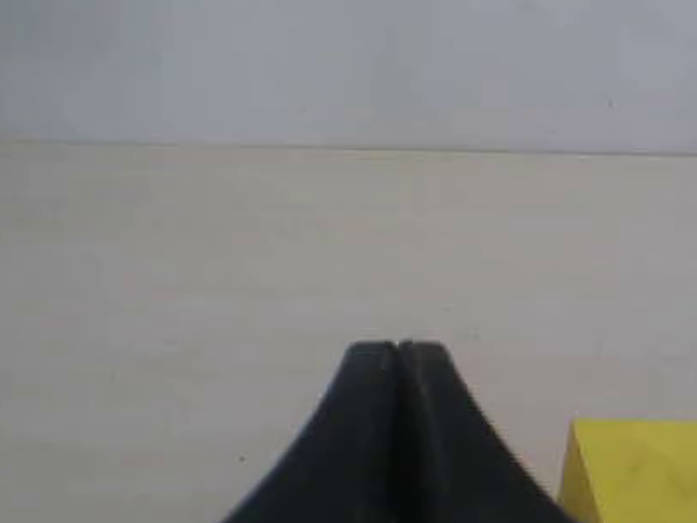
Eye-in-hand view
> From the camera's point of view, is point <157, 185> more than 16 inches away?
yes
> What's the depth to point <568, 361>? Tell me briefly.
The z-distance from the camera to point <568, 361> is 17.8 inches.
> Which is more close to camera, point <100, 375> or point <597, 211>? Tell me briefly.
Of point <597, 211> and point <100, 375>, the one nearer the lens is point <100, 375>.
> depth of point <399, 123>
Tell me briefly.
Seen from the camera, point <399, 123> lies at a depth of 25.7 inches.
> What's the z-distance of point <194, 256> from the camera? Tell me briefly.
The z-distance from the camera to point <194, 256> is 21.2 inches.
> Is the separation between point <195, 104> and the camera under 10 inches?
no
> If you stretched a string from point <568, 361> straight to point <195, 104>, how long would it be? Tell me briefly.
The Euclidean distance from point <568, 361> to point <195, 104> measures 13.8 inches.
